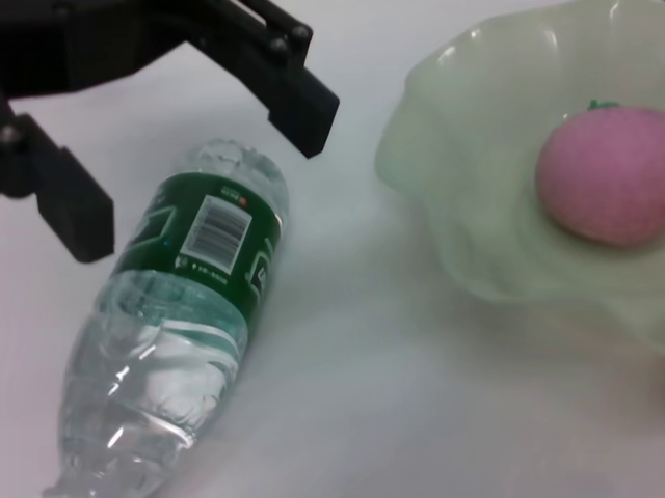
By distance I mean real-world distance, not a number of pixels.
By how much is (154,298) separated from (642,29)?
0.913 ft

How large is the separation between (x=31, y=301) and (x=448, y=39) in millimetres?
303

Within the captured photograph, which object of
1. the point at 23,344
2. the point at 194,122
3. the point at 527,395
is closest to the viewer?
the point at 527,395

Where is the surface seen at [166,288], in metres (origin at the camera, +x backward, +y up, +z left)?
(-0.229, -0.014, 0.063)

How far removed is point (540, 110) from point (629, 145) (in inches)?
3.44

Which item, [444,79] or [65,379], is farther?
[444,79]

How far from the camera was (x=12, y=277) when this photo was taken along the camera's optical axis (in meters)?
0.32

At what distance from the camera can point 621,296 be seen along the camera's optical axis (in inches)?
10.87

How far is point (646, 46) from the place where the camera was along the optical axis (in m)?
0.33

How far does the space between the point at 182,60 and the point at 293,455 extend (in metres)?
0.30

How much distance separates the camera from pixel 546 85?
1.109ft

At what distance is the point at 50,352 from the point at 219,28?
17.5 cm

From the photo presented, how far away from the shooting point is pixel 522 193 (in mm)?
316

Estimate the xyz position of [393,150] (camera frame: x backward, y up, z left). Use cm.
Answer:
(-27.7, 4.4, -2.4)

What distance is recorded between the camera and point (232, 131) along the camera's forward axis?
381mm

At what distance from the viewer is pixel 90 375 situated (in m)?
0.21

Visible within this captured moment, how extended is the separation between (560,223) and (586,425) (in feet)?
0.31

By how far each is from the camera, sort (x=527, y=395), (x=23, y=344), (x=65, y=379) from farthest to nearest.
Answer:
(x=23, y=344)
(x=527, y=395)
(x=65, y=379)

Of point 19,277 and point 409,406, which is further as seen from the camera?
point 19,277

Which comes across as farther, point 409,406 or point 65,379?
point 409,406

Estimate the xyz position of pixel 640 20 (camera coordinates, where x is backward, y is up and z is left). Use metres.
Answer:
(-0.328, 0.119, -0.156)

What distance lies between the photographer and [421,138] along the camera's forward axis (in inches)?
11.60

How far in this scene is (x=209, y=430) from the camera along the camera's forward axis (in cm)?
25.5
